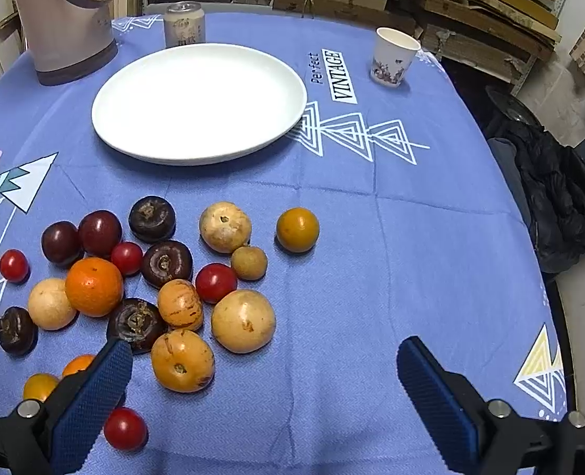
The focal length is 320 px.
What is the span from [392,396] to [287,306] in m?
0.113

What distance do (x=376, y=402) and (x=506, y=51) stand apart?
5.260 ft

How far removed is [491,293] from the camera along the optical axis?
0.290 metres

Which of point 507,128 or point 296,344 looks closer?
point 296,344

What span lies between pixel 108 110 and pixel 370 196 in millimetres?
321

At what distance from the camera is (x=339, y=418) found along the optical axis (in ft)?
0.696

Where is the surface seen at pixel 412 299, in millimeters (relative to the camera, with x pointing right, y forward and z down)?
(109, 275, 55)

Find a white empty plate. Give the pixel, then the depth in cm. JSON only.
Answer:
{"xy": [198, 102], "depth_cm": 36.8}

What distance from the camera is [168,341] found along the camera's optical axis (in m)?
0.190

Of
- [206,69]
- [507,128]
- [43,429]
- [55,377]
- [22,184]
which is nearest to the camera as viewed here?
[43,429]

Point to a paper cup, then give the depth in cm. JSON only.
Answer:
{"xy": [392, 57], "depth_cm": 42.1}

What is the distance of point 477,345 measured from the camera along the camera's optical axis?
25.9 centimetres

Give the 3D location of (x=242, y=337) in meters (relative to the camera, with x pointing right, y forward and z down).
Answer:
(-0.033, 0.208, 0.067)

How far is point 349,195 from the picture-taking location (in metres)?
0.328

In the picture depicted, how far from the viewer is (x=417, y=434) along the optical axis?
211mm

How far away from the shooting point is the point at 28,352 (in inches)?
7.49

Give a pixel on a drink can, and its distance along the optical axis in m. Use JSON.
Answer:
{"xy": [184, 23], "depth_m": 0.381}

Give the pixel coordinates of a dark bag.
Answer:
(563, 198)

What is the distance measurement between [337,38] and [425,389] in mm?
633

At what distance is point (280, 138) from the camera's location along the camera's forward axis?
358 millimetres

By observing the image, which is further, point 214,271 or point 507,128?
point 507,128
